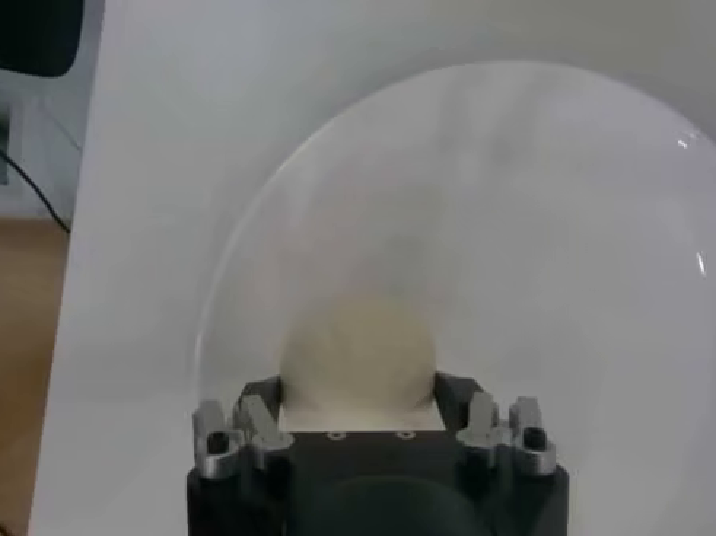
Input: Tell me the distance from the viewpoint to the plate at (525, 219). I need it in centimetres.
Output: 25.5 centimetres
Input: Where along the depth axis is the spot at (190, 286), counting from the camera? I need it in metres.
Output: 0.242 metres
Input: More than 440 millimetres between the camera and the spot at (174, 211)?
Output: No
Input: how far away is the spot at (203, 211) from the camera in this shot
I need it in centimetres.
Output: 24.2 centimetres
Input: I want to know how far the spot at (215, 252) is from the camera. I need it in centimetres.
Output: 24.4 centimetres
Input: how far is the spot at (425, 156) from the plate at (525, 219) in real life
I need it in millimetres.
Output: 64 millimetres
